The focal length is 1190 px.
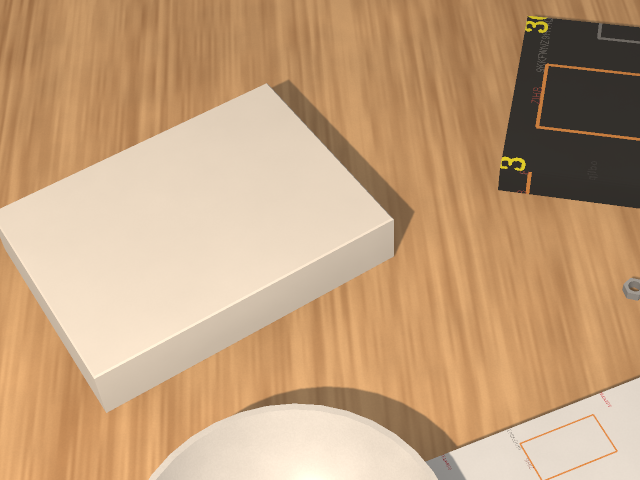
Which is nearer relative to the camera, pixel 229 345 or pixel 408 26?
pixel 229 345

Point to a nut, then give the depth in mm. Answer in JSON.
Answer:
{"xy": [629, 292], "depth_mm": 588}

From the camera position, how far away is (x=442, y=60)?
71.2 cm

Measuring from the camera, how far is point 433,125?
67.7 cm

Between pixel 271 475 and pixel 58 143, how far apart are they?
0.849 feet

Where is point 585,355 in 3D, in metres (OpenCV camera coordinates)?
(0.127, 0.055, 0.572)

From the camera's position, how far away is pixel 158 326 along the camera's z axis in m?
0.558

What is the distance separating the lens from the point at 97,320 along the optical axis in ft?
1.844

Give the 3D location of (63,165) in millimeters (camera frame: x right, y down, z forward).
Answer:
(-145, -42, 672)

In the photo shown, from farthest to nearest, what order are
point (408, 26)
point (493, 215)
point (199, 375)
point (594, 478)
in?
point (408, 26), point (493, 215), point (199, 375), point (594, 478)

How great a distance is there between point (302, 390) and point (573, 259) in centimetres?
15.7

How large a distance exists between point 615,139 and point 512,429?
0.620 ft

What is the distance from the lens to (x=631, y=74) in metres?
0.672

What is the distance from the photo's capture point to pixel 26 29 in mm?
751

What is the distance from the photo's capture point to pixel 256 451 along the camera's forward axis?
1.719 ft

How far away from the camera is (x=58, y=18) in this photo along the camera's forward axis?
75.6 centimetres

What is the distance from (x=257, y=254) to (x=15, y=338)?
5.10 inches

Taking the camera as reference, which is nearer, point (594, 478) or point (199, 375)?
point (594, 478)
